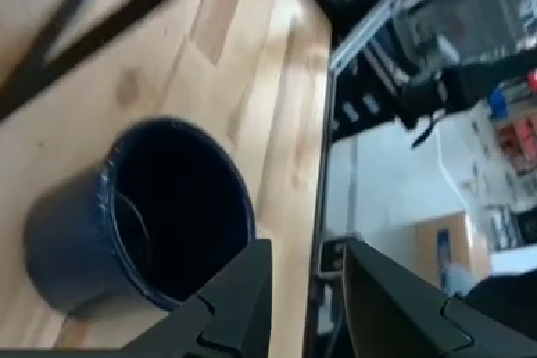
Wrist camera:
[request] Please say distance from gripper finger tip until the black speckled mug at column 142, row 224.
A) 22.0 cm
B) 13.4 cm
[reply] A) 22.0 cm
